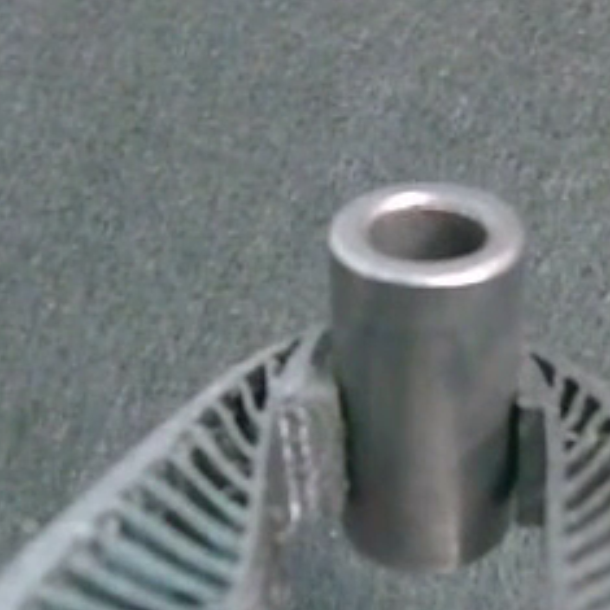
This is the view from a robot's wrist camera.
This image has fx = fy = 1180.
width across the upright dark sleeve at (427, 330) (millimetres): 19
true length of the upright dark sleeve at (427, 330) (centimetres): 4.2
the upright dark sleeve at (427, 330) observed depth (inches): 4.4
